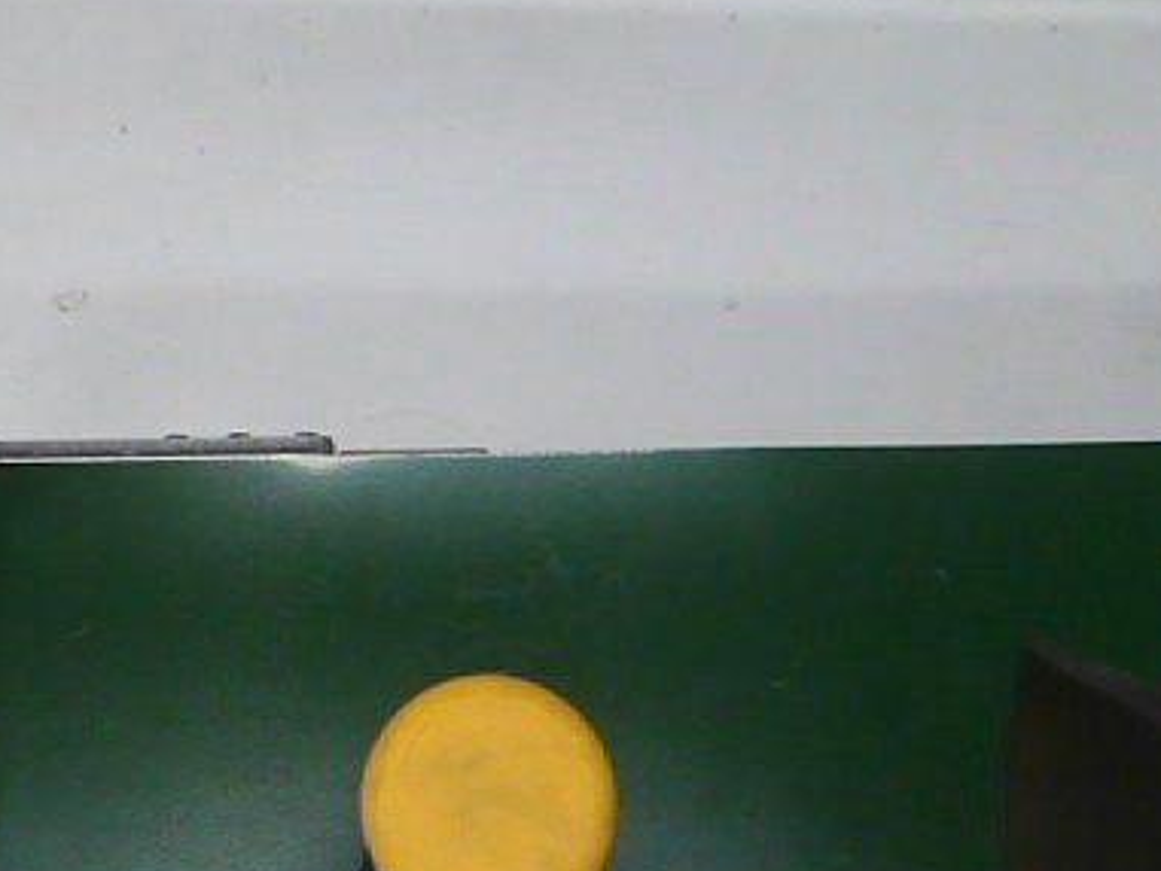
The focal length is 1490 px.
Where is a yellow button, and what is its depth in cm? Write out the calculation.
Location: (489, 802)
Edges: (363, 827), (613, 786)
Span in pixels = √((613 - 363)² + (827 - 786)²) = 253 px
Real span ≈ 3.9 cm
Distance = focal length × real span / span in pixels = 1490 × 3.9 / 253 = 23.0 cm
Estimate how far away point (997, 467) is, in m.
0.318
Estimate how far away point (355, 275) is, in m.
0.409
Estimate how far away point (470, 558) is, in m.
0.308
